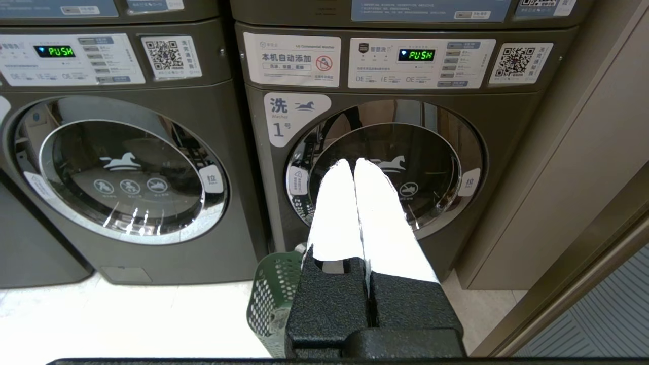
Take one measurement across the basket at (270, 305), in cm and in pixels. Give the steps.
Physical span ≈ 29.0 cm
Opposite edges: (262, 344), (282, 253)
Span in pixels = sqrt((282 - 262)^2 + (344 - 253)^2) = 93 px
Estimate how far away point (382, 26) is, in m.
0.623
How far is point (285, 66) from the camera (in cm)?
68.9
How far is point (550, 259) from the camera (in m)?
1.195
